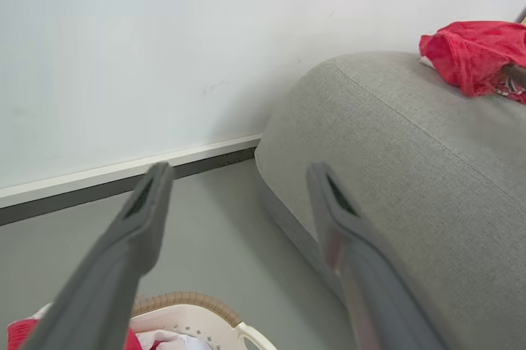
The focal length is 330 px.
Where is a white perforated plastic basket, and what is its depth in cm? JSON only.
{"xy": [221, 321], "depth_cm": 33.5}
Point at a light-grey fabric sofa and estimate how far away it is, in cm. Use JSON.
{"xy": [442, 213], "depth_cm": 36.9}
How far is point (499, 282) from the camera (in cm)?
33.1
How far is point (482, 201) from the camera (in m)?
0.35
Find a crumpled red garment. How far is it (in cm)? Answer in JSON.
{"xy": [475, 53], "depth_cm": 42.5}
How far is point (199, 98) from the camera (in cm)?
56.1
